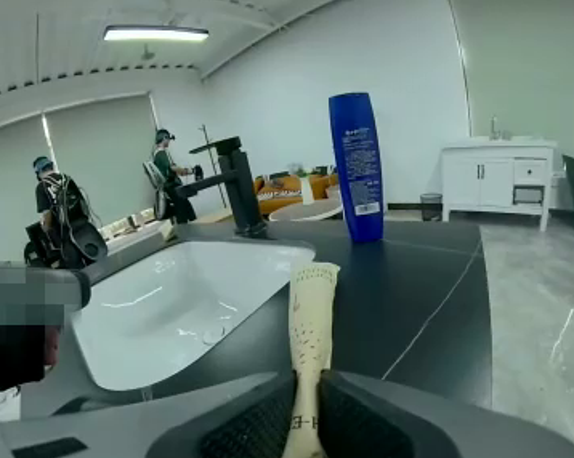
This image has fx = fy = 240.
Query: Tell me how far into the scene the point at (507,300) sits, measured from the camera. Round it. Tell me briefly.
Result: 40 inches from the camera.
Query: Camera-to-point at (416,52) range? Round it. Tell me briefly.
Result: That's 83 inches.
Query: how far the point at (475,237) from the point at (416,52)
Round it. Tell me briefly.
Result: That's roughly 114 inches.
